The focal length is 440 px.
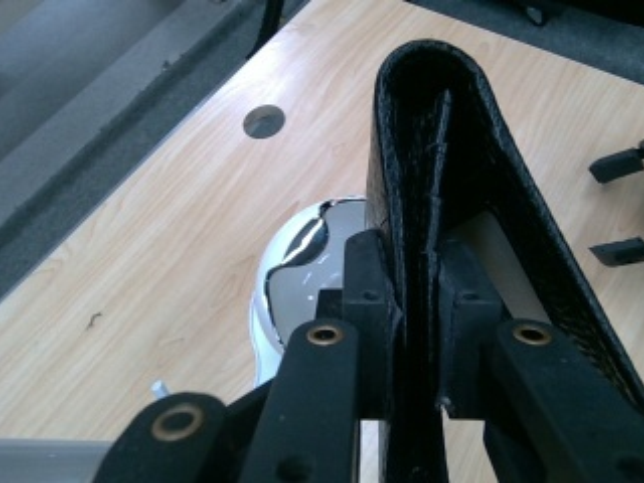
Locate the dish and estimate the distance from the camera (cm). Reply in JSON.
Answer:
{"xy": [284, 292], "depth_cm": 29.1}

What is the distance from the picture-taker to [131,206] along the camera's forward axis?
48.6 cm

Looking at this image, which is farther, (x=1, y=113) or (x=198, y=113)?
(x=1, y=113)

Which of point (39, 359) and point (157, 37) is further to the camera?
point (157, 37)

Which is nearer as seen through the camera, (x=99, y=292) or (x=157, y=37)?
(x=99, y=292)

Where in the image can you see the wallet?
(455, 129)

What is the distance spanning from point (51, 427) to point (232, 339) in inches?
6.70

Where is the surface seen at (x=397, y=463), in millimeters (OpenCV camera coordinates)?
(15, 43, 84)

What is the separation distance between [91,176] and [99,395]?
1091 mm

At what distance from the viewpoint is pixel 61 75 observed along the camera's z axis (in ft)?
5.060

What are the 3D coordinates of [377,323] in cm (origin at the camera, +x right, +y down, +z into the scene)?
(1.0, 1.5, 7.9)

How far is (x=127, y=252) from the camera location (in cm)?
46.0

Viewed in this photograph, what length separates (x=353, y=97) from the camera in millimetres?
498

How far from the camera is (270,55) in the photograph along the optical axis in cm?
55.4

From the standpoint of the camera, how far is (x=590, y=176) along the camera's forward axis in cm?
40.1

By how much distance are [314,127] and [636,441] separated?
1.534 feet

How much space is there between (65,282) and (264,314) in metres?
0.272

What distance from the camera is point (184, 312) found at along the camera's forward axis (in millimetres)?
419

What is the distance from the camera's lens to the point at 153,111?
1.398 m
